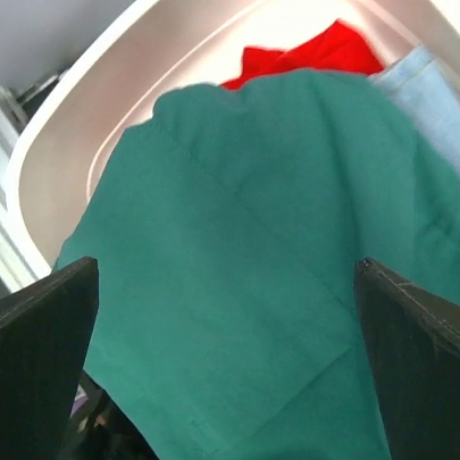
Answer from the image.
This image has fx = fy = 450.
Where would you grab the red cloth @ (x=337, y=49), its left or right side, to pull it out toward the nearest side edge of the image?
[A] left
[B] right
B

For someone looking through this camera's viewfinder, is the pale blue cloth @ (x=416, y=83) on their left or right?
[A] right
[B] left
A

